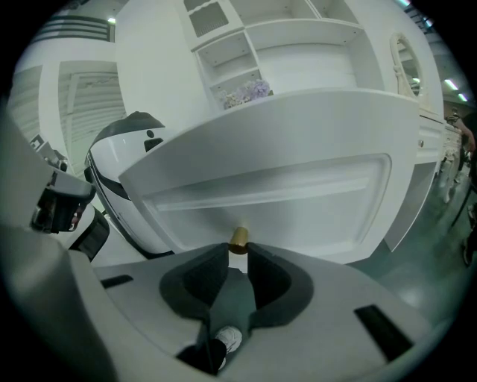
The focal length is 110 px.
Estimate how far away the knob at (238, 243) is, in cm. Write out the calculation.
Real size ≈ 2.9 cm
Edges: (238, 227), (238, 254)
Apparent size = 254 - 227 = 27 px
Distance = focal length * real size / apparent size = 110 * 2.9 / 27 = 11.8 cm
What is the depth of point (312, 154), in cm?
8.0
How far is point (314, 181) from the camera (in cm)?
9.4
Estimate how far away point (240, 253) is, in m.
0.110
